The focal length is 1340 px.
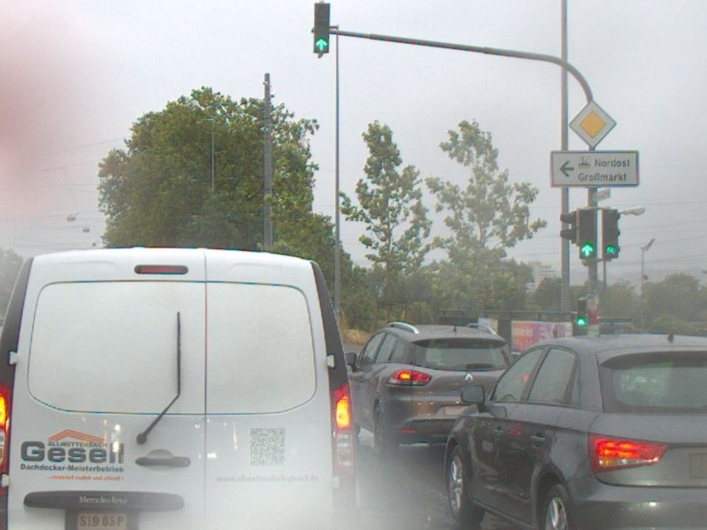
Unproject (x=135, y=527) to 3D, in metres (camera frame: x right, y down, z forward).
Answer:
(-0.92, 1.06, 5.57)

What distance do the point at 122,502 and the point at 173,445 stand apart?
0.32 m

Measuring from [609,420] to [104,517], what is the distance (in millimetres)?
3209

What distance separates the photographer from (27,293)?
5719 millimetres

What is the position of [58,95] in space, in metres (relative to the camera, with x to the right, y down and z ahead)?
(-1.27, -0.70, 5.73)

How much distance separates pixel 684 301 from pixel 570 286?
6710 mm

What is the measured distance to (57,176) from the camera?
5.68m

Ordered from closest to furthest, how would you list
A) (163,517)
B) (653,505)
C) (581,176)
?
(163,517) < (653,505) < (581,176)

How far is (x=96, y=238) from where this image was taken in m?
5.72

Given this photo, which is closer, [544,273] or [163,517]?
[163,517]

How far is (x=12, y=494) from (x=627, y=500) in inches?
137

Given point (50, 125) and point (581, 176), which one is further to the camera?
point (581, 176)

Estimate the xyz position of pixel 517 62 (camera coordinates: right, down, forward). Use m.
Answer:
(2.82, -3.33, 23.82)

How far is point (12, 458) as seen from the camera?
18.3 feet

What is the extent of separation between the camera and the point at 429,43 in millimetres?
23756

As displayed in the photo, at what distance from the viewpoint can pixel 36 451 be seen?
5591 millimetres

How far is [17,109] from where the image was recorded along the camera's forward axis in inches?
220

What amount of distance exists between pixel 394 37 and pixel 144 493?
18664mm

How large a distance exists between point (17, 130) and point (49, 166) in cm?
20

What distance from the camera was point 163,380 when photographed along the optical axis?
5.68 metres

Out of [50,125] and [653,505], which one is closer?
[50,125]

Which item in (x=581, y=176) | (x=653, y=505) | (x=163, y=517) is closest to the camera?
(x=163, y=517)

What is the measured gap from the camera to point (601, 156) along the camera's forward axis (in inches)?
939
